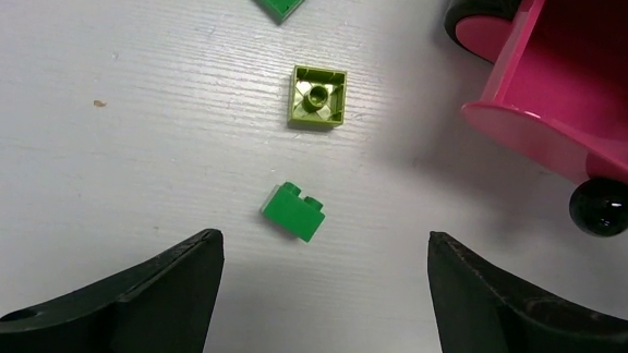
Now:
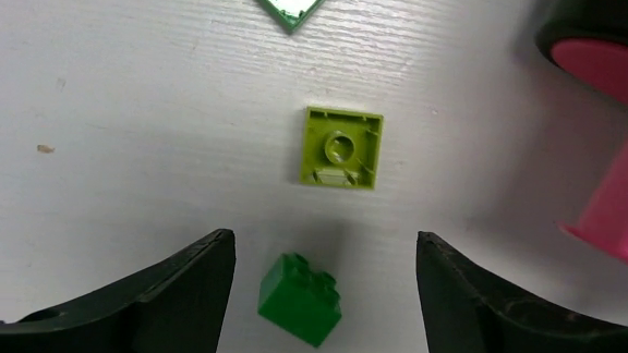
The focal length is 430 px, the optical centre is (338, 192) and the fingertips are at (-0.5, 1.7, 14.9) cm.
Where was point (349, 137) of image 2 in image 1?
[323, 86]
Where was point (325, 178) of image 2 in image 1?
[308, 116]
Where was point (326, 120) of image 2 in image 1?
[307, 77]
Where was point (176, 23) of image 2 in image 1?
[199, 16]
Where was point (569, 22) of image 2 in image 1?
[463, 5]
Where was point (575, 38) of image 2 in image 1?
[467, 17]
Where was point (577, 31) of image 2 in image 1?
[468, 11]
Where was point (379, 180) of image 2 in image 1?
[347, 123]
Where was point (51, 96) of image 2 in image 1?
[107, 65]
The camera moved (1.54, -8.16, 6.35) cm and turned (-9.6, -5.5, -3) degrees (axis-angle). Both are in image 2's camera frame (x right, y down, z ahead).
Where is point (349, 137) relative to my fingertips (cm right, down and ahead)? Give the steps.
Same point in image 1: (323, 86)
Lens distortion: small
Corrected for the turn = (323, 86) rotated by (9.6, 5.5, 3) degrees = (373, 6)
Parallax in y = 6 - 137 = -131 px
Pixels from centre = 6 - 192 = -186 px
Depth = (focal length * move down - pixels from centre * move ahead) / parallax = (430 * (-8.16) - (-186) * 6.35) / (-131) = (-3508.8 - (-1181.1)) / (-131) = -2327.7 / (-131) = 17.8 cm
Right of the camera = (x - centre x) * depth / focal length = (349 - 338) * 17.8 / 430 = 0.5 cm
Down from the camera = (y - centre y) * depth / focal length = (137 - 192) * 17.8 / 430 = -2.3 cm
From the fingertips = (right, down, depth) - fingertips = (0.5, -2.3, 17.8) - (-0.5, 1.7, 14.9) = (1.0, -4.0, 2.9) cm
Is that point where the fingertips would close? no
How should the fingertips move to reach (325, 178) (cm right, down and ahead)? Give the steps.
Same point in image 1: (308, 116)
Lens distortion: small
Corrected for the turn = (308, 116) rotated by (9.6, 5.5, 3) degrees = (355, 38)
Parallax in y = 38 - 178 = -140 px
Pixels from centre = 38 - 192 = -154 px
Depth = (focal length * move down - pixels from centre * move ahead) / parallax = (430 * (-8.16) - (-154) * 6.35) / (-140) = (-3508.8 - (-977.9)) / (-140) = -2530.9 / (-140) = 18.1 cm
Right of the camera = (x - centre x) * depth / focal length = (325 - 338) * 18.1 / 430 = -0.5 cm
Down from the camera = (y - centre y) * depth / focal length = (178 - 192) * 18.1 / 430 = -0.6 cm
From the fingertips = (right, down, depth) - fingertips = (-0.5, -0.6, 18.1) - (-0.5, 1.7, 14.9) = (0.0, -2.3, 3.2) cm
Is that point where the fingertips would close? no
